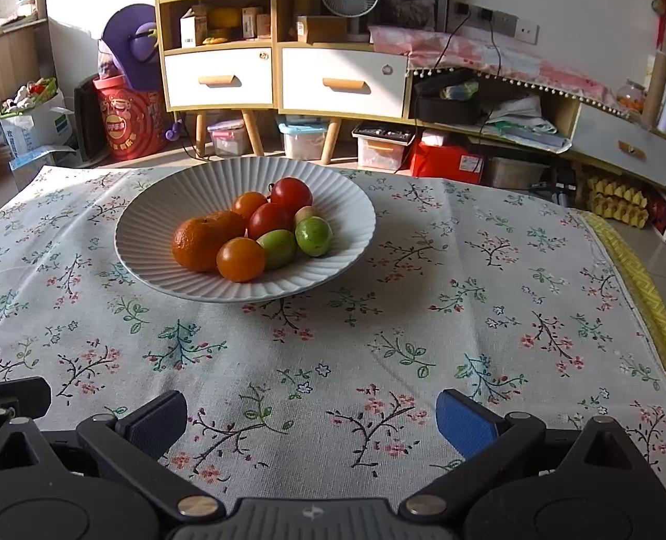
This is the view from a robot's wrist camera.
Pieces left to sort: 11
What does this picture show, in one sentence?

A robot gripper faces a table with a floral cloth and a white dish of fruit and tomatoes, with drawers and storage boxes in the background.

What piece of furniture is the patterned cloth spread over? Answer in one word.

Table

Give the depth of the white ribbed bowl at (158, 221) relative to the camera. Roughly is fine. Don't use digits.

twelve inches

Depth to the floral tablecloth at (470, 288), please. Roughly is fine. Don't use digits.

eleven inches

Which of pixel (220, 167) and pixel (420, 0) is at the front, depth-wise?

pixel (220, 167)

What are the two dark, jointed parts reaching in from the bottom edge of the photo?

They are the jaws of a gripper.

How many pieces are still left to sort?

There are 11 pieces left to sort.

